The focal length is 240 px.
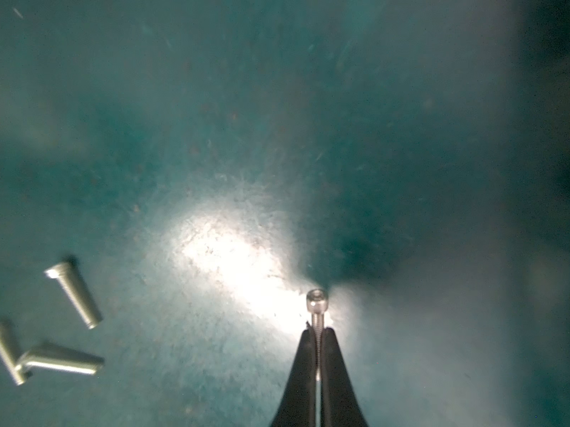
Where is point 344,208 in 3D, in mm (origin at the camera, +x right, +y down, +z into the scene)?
(28, -2, 106)

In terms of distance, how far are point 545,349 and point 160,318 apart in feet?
0.631

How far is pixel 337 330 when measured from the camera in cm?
11.9

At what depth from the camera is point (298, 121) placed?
0.334ft

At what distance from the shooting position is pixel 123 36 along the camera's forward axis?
0.360ft

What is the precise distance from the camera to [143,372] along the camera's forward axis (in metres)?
0.147

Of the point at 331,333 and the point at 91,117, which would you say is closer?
the point at 331,333

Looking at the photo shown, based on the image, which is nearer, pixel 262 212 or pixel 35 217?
pixel 262 212

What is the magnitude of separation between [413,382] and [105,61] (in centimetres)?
20.2

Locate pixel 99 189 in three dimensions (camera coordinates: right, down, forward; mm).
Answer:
(-88, -11, 128)

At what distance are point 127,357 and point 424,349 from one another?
0.160 meters

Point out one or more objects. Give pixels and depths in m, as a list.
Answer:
- thin socket-head screw (316, 301): 0.111 m

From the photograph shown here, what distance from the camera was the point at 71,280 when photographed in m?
0.139

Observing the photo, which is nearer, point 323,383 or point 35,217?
point 323,383

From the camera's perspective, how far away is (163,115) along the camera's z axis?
113 mm

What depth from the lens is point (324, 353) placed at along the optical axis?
0.258ft

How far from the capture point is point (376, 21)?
88 mm
